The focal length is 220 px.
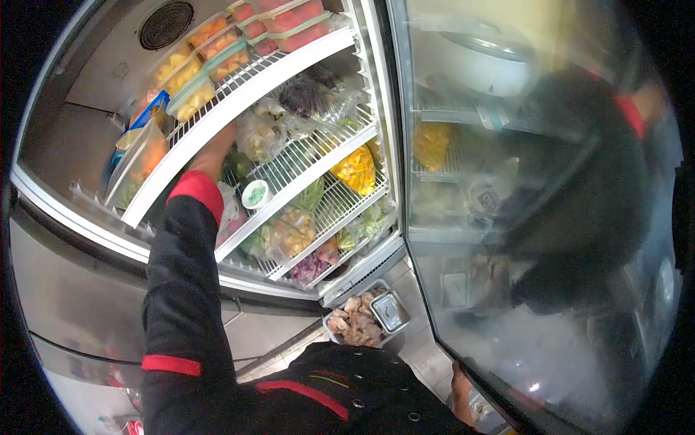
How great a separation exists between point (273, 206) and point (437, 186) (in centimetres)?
78.9

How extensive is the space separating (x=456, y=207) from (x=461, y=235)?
0.189 m

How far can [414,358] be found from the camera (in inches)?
48.03

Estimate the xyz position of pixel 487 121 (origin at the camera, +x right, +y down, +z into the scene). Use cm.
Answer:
(66.5, -47.0, 86.3)

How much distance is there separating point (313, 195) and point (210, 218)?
0.490 meters

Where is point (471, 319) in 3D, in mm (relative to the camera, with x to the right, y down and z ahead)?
(803, 674, 1215)

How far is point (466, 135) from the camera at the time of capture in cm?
94.9

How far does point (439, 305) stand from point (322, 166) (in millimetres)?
1224

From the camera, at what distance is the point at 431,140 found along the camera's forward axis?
74.0cm

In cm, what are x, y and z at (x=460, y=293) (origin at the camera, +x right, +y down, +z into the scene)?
(73.0, 49.8, 129.2)

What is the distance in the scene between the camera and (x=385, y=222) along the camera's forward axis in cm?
98.0

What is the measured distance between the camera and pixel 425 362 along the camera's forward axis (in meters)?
1.231

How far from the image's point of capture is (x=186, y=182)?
0.960 ft

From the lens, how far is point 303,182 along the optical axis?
0.510 metres

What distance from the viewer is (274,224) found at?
75.2cm

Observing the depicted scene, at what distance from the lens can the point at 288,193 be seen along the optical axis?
1.642 feet

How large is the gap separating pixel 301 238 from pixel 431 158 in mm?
542
